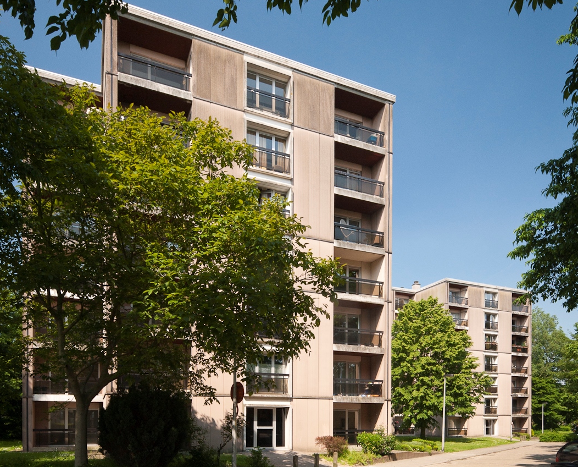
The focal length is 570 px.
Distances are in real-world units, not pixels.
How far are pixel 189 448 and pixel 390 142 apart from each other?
21.5 metres

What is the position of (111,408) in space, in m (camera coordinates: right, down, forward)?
(-5.97, 5.86, 19.02)

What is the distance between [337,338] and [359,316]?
2713mm

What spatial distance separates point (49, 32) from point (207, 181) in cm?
1200

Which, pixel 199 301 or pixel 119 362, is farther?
pixel 119 362

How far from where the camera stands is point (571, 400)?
68368mm

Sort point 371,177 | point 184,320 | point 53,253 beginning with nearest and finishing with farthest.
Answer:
point 184,320
point 53,253
point 371,177

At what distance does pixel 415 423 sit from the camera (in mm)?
43409

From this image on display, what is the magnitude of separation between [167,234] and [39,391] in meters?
15.3

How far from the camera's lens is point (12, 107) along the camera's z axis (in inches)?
490

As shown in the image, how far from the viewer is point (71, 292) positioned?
16.0 metres

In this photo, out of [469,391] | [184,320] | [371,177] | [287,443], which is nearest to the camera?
[184,320]

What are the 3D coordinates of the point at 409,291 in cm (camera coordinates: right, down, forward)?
(1373, 657, 6450)

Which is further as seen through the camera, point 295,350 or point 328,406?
point 328,406

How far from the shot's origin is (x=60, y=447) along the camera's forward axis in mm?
27527

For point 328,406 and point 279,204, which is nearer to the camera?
point 279,204

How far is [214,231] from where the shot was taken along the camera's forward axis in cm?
1592

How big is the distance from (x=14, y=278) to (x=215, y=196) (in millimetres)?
6075

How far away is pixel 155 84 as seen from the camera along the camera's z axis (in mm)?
27156

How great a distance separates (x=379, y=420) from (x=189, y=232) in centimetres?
2059

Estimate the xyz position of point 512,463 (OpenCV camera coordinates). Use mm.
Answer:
(11574, 11871, 29282)

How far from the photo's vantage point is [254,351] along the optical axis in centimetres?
1627

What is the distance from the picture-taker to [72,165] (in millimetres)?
14408
